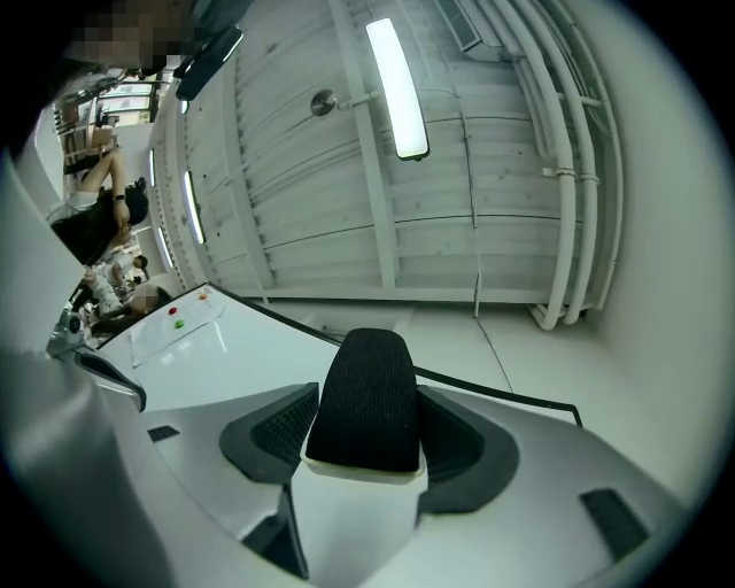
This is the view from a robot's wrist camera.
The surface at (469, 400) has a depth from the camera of 7.8 cm.
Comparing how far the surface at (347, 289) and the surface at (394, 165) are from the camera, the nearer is the surface at (394, 165).
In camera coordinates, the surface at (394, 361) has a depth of 11.3 cm.
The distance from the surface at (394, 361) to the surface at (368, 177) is 127.6 cm.
